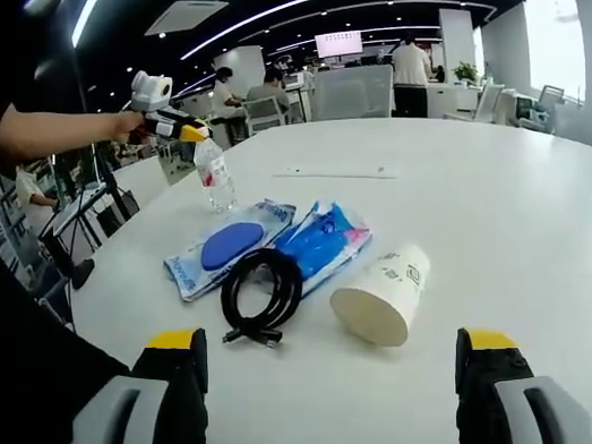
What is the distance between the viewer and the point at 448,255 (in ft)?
0.841

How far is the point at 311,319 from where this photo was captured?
0.784ft

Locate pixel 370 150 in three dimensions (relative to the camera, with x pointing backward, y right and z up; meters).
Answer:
(-0.609, 0.199, 0.197)

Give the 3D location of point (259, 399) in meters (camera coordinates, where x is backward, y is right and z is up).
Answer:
(-0.175, -0.038, -0.161)

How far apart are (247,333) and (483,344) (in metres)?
0.224

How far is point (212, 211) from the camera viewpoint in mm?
515

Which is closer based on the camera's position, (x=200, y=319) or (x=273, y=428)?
(x=273, y=428)

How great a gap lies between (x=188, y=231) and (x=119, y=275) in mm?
188

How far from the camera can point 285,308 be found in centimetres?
24.6

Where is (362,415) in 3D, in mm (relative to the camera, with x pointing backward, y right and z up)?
(-144, 49, -158)

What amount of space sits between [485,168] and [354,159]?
327 millimetres

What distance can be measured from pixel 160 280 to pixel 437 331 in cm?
40.5

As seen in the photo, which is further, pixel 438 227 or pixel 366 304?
pixel 438 227

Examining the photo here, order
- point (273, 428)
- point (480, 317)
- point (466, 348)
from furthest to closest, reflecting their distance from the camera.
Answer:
point (480, 317), point (273, 428), point (466, 348)

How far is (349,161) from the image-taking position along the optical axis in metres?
0.566

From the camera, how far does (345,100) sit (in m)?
1.088

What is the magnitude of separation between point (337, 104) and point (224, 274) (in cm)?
109.2

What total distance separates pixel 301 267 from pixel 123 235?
0.566 metres

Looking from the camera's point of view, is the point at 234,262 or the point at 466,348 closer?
the point at 466,348

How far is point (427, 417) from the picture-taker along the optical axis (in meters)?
0.123

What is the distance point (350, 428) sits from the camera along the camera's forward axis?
0.447 ft

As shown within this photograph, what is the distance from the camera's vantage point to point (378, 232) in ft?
1.069

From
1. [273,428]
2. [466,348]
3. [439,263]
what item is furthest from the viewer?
[439,263]
